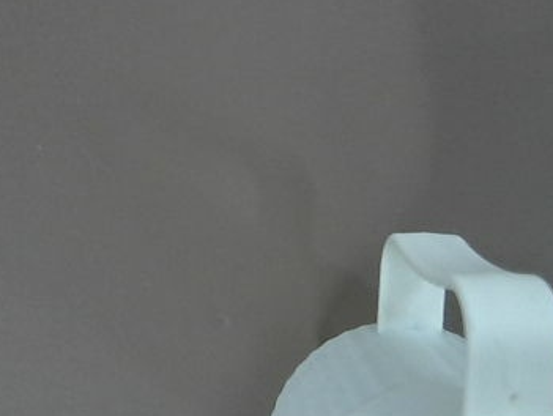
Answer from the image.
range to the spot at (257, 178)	0.235 m.
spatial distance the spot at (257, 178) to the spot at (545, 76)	0.099 m.
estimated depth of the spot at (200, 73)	0.227 m.
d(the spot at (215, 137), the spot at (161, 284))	0.051 m.
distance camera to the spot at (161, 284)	0.237 m.
